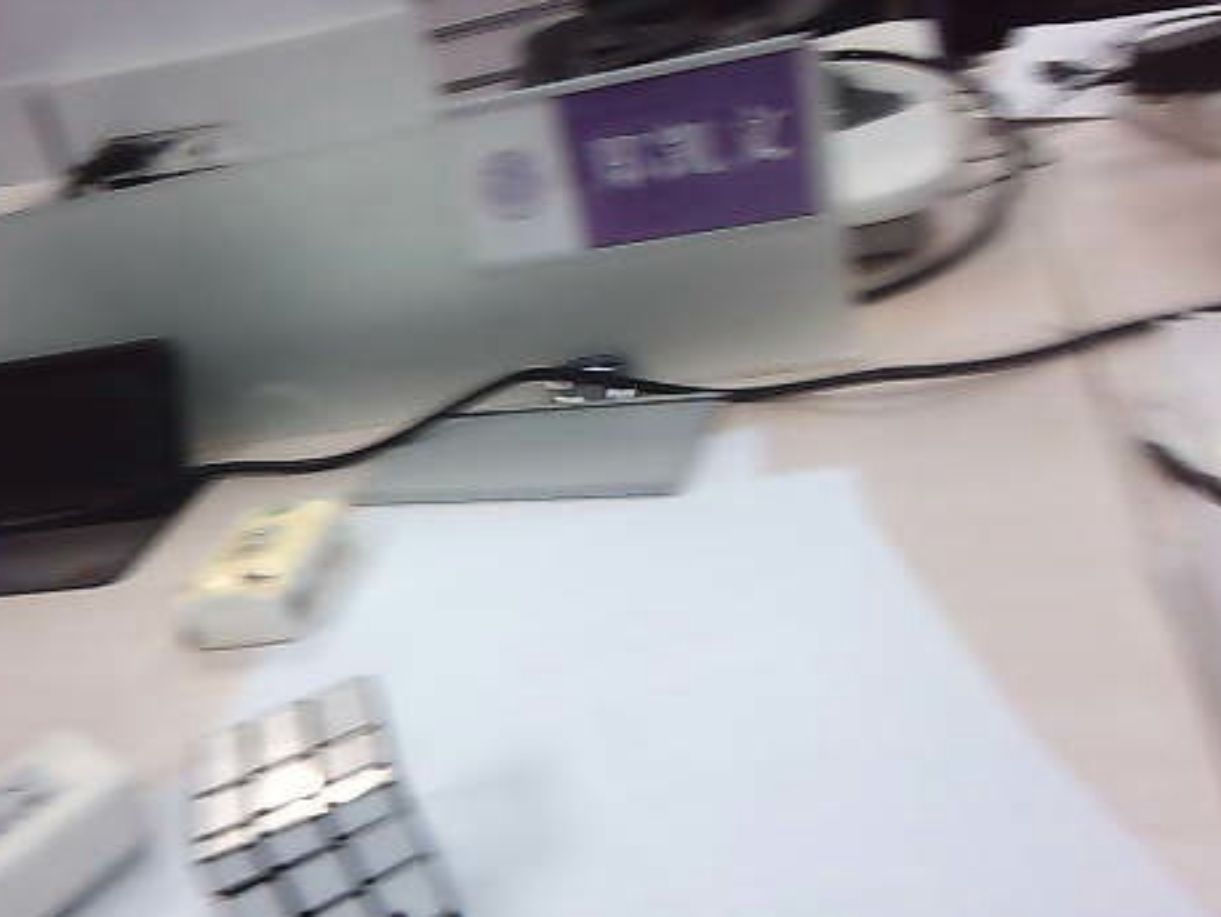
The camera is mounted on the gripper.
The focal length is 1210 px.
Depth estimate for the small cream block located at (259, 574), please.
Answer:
From the viewpoint of this photo, the small cream block located at (259, 574) is 536 mm away.
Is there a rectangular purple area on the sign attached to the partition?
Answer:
Yes, there is.
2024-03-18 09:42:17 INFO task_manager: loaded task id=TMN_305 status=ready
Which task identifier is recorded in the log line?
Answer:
The recorded task identifier is TMN_305.
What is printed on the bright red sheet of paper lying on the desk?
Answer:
The large sheet is white, not red.
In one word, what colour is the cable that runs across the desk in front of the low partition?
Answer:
Black
